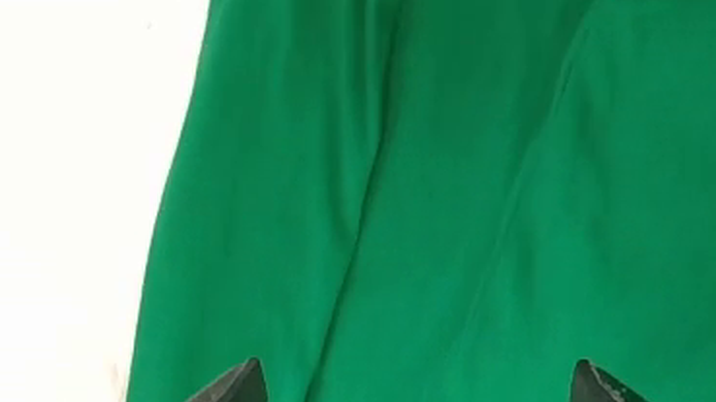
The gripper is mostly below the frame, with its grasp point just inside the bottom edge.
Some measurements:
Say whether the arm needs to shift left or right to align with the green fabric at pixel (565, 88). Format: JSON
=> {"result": "right"}
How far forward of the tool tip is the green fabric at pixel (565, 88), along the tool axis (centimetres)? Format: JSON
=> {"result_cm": 11.2}
